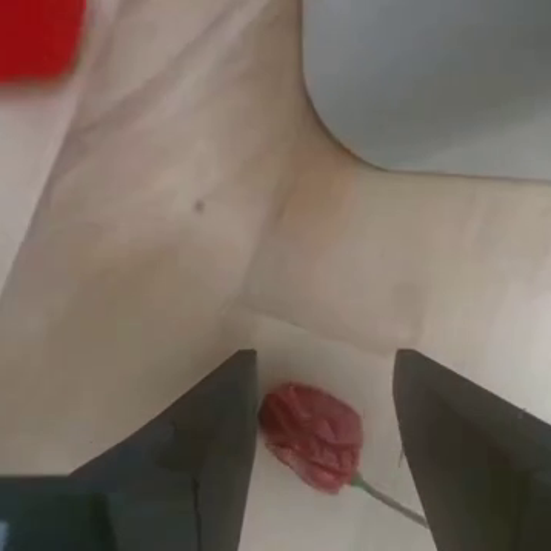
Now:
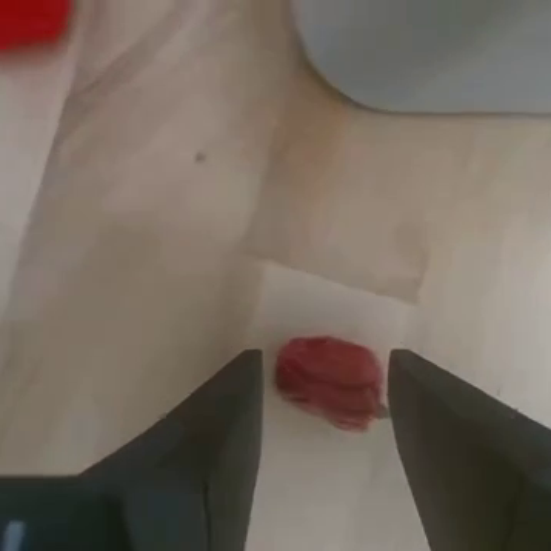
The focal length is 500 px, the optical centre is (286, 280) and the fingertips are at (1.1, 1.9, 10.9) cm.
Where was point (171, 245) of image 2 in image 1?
[164, 290]
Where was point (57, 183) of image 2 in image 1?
[51, 216]
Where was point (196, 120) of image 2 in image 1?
[198, 168]
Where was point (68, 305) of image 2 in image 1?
[52, 342]
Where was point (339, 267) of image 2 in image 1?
[335, 323]
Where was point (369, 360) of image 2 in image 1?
[355, 422]
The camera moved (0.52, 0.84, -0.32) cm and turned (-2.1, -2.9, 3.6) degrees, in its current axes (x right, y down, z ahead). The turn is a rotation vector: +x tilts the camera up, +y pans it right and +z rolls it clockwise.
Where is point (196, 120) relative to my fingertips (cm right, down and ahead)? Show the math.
Match in image 1: (198, 168)
Lens distortion: small
With the camera's turn undone = (198, 168) rotated by (2.1, 2.9, -3.6) degrees = (216, 155)
Shift in y = 155 − 120 = 35 px
Pixels from centre = 155 − 280 = -125 px
Depth = (focal length × move down − pixels from centre × move ahead) ÷ shift = (500 × 0.84 − (-125) × (-0.32)) ÷ 35 = (420 − 40) ÷ 35 = 380 ÷ 35 = 10.9 cm
Right of the camera = (x − centre x) × depth ÷ focal length = (196 − 286) × 10.9 ÷ 500 = -2.0 cm
Down from the camera = (y − centre y) × depth ÷ focal length = (120 − 280) × 10.9 ÷ 500 = -3.5 cm
Offset = (right, down, depth) − fingertips = (-2.0, -3.5, 10.9) − (1.1, 1.9, 10.9) = (-3.1, -5.4, 0.0) cm
Is that point where the fingertips would close? no
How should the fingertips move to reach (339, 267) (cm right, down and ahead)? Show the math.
Match in image 1: (335, 323)
Lens distortion: small
With the camera's turn undone = (335, 323) rotated by (2.1, 2.9, -3.6) degrees = (363, 301)
Shift in y = 301 − 267 = 34 px
Pixels from centre = 301 − 280 = 21 px
Depth = (focal length × move down − pixels from centre × move ahead) ÷ shift = (500 × 0.84 − 21 × (-0.32)) ÷ 34 = (420 − (-6.72)) ÷ 34 = 426.72 ÷ 34 = 12.6 cm
Right of the camera = (x − centre x) × depth ÷ focal length = (339 − 286) × 12.6 ÷ 500 = 1.3 cm
Down from the camera = (y − centre y) × depth ÷ focal length = (267 − 280) × 12.6 ÷ 500 = -0.3 cm
Offset = (right, down, depth) − fingertips = (1.3, -0.3, 12.6) − (1.1, 1.9, 10.9) = (0.2, -2.2, 1.7) cm
Is that point where the fingertips would close? no
